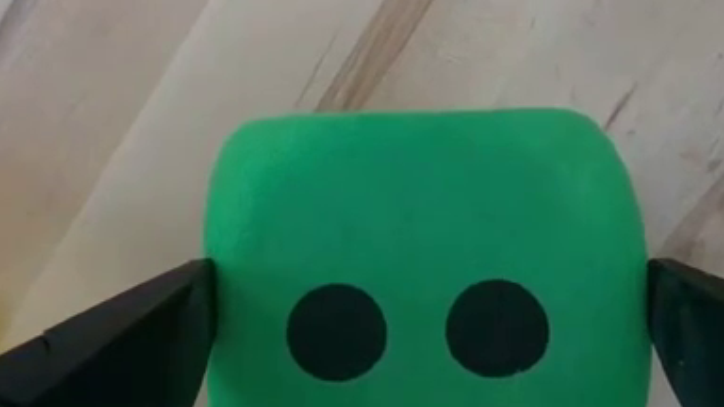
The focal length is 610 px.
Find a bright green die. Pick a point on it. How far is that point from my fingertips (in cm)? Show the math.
Where the fingertips would meet: pixel (435, 281), depth ~ 11.0 cm
Bright green die: pixel (430, 364), depth ~ 10.5 cm
Ahead = object depth - fingertip depth = 10.5 - 11.0 = -0.5 cm
Right of the fingertips ~ -0.1 cm
Down from the fingertips ~ 1.4 cm
Straight-line distance = sqrt(ahead**2 + right**2 + down**2) = sqrt((-0.5)**2 + (-0.1)**2 + 1.4**2) = 1.5 cm
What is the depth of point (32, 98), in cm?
18.1
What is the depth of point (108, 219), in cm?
18.2
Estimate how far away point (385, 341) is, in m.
0.105
